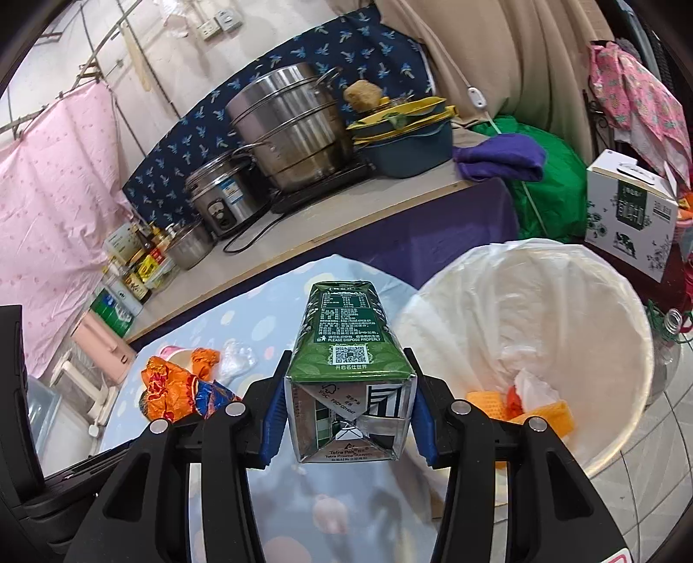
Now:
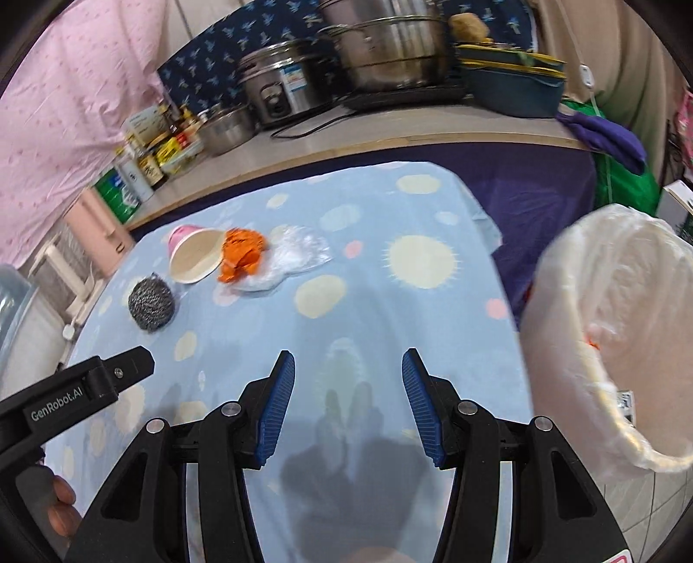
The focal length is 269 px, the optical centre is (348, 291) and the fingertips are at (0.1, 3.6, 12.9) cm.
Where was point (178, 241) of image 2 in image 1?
[165, 359]
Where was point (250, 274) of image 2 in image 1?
[207, 381]
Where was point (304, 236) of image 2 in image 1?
[239, 349]
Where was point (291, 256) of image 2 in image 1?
[232, 364]
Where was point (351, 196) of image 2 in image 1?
[274, 306]
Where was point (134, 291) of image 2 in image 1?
[142, 396]
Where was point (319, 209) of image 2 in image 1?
[253, 322]
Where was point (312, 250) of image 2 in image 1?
[244, 358]
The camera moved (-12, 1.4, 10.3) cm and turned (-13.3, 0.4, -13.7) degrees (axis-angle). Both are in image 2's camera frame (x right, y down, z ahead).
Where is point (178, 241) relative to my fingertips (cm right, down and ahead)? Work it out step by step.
Same point in image 1: (165, 359)
Lens distortion: too large to triangulate
Depth by eye ≈ 26.9 cm
Right of the camera ≈ -20.1 cm
Down from the camera ≈ -6.0 cm
Offset = (right, down, depth) − fingertips = (-20.1, -6.0, 26.9) − (0.1, 3.6, 12.9) = (-20.2, -9.6, 14.0) cm
Would the fingertips close on that exact spot? no
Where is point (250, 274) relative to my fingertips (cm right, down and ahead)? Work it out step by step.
Same point in image 1: (207, 381)
Lens distortion: too large to triangulate
Depth by eye ≈ 22.8 cm
Right of the camera ≈ -8.7 cm
Down from the camera ≈ -1.5 cm
Offset = (right, down, depth) − fingertips = (-8.7, -1.5, 22.8) − (0.1, 3.6, 12.9) = (-8.8, -5.1, 9.9) cm
Would the fingertips close on that exact spot? no
